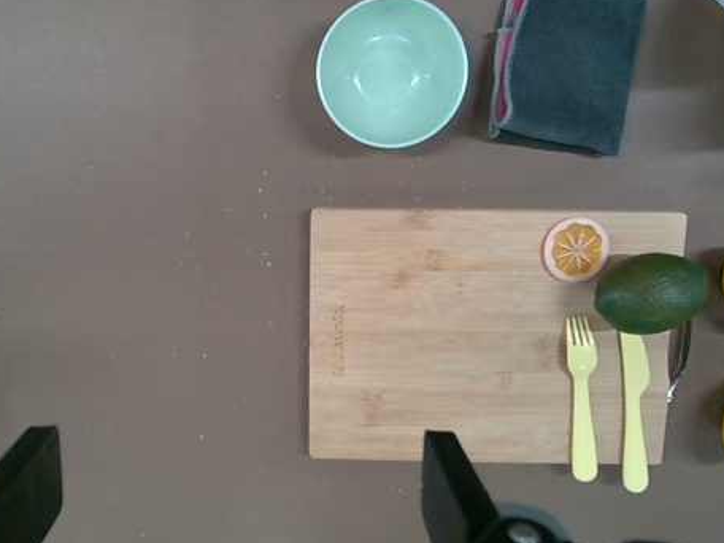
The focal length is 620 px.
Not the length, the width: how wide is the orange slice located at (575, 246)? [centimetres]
Side to side, the width of the orange slice located at (575, 246) is about 5.6 cm.
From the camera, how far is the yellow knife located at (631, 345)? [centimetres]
The yellow knife located at (631, 345) is at a depth of 54.9 cm.
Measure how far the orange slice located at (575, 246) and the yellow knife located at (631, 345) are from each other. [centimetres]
The actual distance between the orange slice located at (575, 246) and the yellow knife located at (631, 345) is close to 10.6 cm.
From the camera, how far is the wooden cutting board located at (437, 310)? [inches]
The range from the camera to the wooden cutting board located at (437, 310) is 21.9 in.
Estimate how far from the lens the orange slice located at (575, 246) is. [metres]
From where the picture was taken, the orange slice located at (575, 246) is about 0.537 m away.
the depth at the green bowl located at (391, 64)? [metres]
In this image, the depth of the green bowl located at (391, 64) is roughly 0.525 m.
